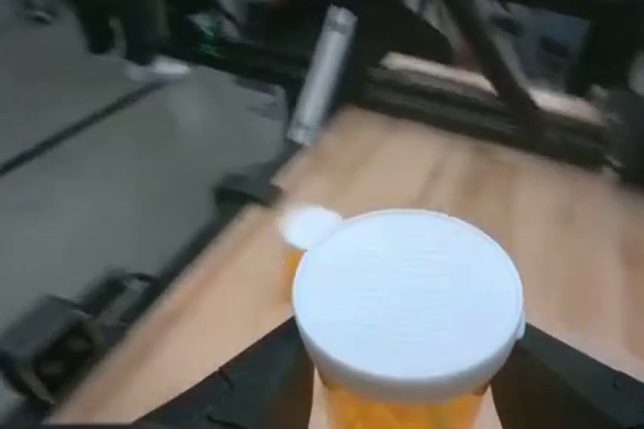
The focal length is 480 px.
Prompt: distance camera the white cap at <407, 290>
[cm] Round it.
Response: 9 centimeters

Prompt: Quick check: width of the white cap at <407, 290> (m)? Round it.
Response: 0.04 meters

